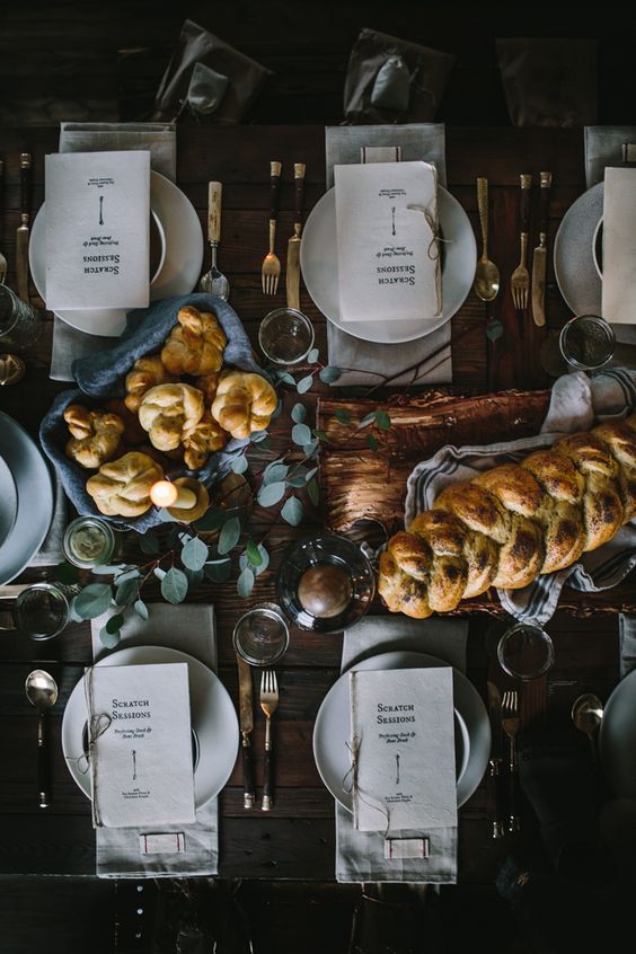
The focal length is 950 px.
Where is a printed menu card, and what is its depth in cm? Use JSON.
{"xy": [140, 744], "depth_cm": 143.2}
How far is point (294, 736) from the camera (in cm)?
149.6
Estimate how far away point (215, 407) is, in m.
1.33
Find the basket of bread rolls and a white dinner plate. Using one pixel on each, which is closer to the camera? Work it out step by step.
Basket of bread rolls: pixel (157, 409), depth ≈ 131.5 cm
White dinner plate: pixel (341, 727), depth ≈ 146.9 cm
Comparison: 131.5 < 146.9
Closer to the camera: basket of bread rolls
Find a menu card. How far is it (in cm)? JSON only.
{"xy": [403, 749], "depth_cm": 143.5}
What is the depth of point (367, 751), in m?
1.44
